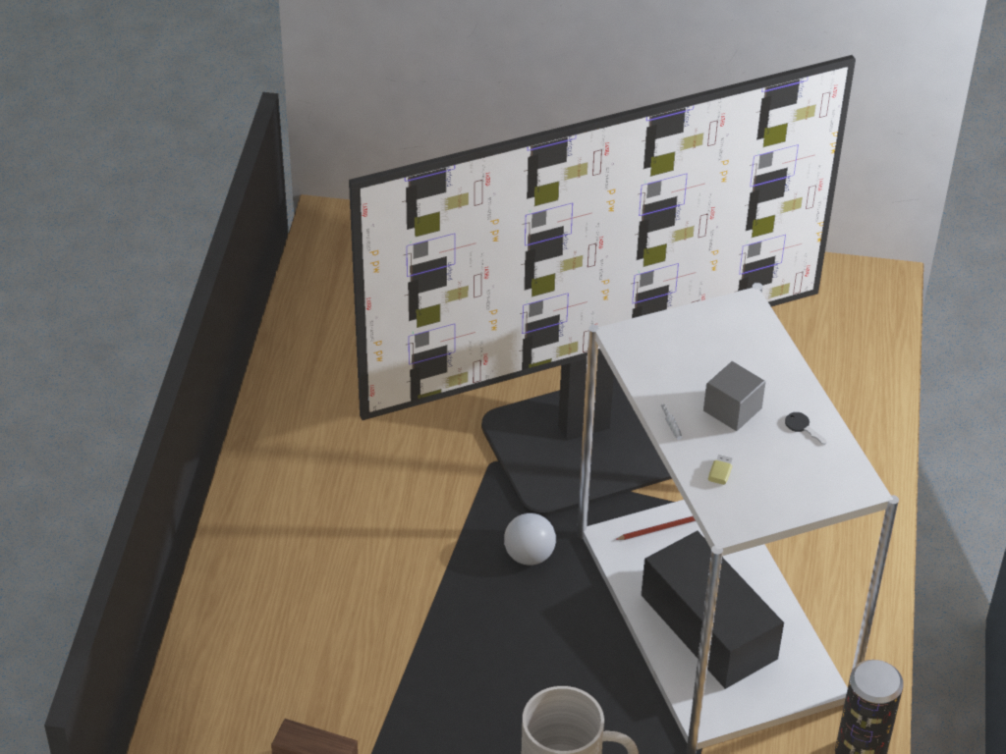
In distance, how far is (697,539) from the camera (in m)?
2.46

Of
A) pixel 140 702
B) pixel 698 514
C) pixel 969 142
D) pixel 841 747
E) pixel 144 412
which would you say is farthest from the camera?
pixel 969 142

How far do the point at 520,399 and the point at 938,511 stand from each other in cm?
107.6

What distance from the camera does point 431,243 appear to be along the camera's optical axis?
2.32 meters

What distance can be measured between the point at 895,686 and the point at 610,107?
852mm

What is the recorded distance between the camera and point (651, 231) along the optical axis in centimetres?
243.2

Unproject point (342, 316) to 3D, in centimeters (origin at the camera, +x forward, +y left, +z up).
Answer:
(279.2, 19.6, 7.4)

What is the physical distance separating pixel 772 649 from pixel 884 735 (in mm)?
165

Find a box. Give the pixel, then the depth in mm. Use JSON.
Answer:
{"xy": [736, 616], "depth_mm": 2385}

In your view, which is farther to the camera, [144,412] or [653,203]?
[144,412]

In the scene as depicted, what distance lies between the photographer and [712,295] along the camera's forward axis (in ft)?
8.35

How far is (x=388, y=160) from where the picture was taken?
9.451 feet

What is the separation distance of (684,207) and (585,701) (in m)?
0.53

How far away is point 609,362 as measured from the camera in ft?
7.54

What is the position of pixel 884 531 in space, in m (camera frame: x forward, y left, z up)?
(2.195, -0.367, -0.149)

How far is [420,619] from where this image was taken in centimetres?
247.4

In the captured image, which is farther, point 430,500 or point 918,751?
point 918,751

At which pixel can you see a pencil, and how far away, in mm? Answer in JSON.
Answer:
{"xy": [656, 528], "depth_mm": 2542}

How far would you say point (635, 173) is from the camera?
2.36 meters
